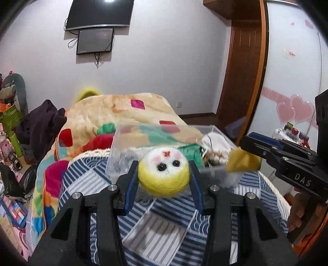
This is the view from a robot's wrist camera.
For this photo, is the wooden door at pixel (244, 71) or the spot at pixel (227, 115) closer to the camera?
wooden door at pixel (244, 71)
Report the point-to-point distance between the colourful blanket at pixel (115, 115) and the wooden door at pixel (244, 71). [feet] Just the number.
6.7
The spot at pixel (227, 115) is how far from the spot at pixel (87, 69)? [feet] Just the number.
7.5
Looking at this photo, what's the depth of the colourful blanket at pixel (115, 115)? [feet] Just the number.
2.0
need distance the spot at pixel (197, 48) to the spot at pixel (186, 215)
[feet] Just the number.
6.7
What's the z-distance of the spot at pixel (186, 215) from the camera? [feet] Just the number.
0.6
